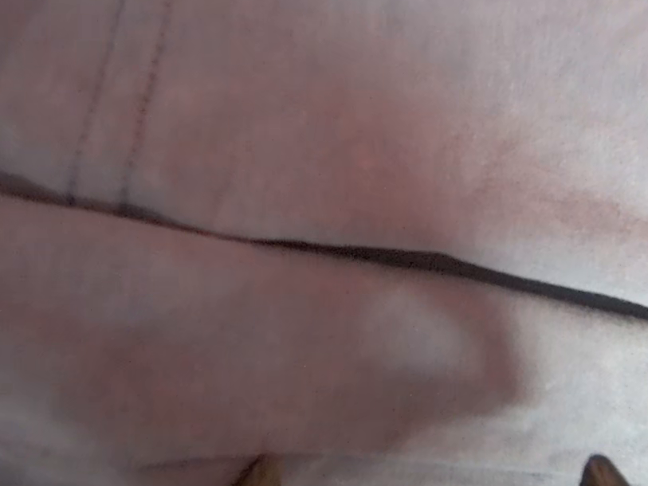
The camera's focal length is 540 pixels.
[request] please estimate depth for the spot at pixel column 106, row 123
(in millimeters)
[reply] roughly 94 millimeters
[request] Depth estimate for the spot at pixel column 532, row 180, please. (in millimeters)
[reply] roughly 110 millimeters
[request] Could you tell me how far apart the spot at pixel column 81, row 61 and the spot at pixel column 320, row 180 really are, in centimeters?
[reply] roughly 4.3 centimeters
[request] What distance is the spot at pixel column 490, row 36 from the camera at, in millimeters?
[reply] roughly 105 millimeters
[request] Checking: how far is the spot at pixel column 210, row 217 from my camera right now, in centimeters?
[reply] roughly 10.1 centimeters
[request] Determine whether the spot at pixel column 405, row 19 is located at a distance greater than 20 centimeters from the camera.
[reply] no
